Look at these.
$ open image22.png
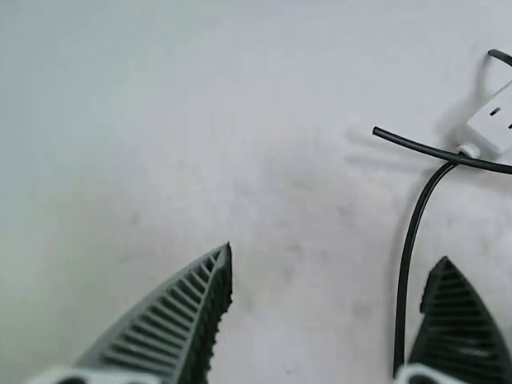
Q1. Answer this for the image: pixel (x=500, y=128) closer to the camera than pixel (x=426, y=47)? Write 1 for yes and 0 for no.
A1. 1

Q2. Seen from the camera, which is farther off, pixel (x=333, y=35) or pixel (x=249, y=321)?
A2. Pixel (x=333, y=35).

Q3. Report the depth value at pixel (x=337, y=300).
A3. 0.176 m.

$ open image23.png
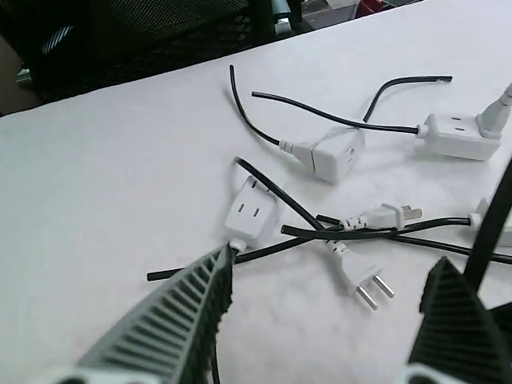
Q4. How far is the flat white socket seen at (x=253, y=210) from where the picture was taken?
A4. 0.239 m.

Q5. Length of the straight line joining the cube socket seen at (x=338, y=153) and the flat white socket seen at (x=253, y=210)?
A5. 0.065 m.

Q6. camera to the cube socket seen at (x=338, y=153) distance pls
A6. 0.239 m.

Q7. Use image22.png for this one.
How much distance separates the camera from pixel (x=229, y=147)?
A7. 0.209 m.

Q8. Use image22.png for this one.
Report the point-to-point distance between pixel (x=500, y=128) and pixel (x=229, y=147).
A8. 0.137 m.

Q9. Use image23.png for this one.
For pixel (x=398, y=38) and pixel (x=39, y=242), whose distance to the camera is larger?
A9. Pixel (x=398, y=38).

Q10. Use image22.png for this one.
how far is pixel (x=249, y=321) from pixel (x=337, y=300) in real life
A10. 0.042 m.

